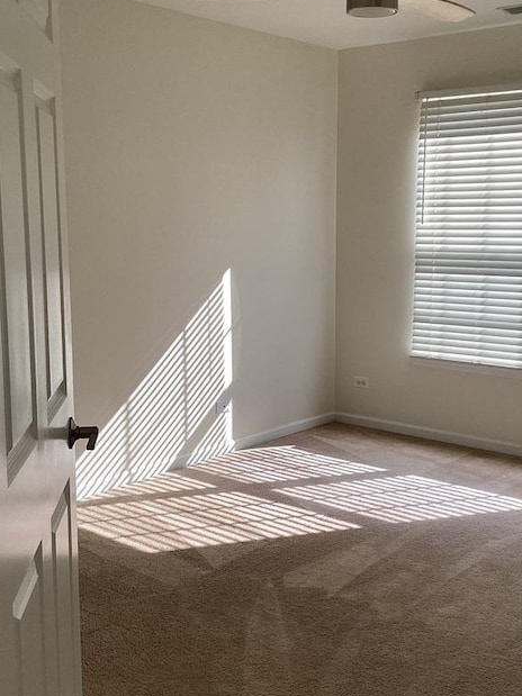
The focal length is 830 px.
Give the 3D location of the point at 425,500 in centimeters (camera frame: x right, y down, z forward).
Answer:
(91, 84, 456)

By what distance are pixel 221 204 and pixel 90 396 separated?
1.48 metres

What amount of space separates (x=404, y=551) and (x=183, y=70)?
2.98 m

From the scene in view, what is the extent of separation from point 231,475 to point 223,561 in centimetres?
127

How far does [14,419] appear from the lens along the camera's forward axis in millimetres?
1358

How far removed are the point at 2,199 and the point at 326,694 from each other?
6.76 ft

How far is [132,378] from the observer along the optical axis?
481 centimetres

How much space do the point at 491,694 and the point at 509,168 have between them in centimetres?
342

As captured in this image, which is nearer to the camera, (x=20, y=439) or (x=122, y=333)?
(x=20, y=439)

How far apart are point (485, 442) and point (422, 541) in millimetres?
1706

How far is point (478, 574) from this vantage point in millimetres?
3633

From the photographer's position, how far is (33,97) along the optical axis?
156 centimetres

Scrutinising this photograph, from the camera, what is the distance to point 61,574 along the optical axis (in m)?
1.79

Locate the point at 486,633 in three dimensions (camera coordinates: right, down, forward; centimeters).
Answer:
(85, 107, 310)

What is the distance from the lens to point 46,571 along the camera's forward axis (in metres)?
1.63

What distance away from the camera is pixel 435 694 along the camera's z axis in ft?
8.90

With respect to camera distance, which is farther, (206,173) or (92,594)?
(206,173)

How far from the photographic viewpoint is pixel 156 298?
488 cm

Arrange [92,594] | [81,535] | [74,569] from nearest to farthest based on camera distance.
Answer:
[74,569]
[92,594]
[81,535]

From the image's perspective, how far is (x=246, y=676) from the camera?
9.32 feet

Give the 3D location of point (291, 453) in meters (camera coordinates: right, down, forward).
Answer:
(0.20, 0.69, 5.48)

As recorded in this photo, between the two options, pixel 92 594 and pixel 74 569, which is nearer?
pixel 74 569

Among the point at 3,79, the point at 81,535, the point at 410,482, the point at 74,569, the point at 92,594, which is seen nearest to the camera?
the point at 3,79
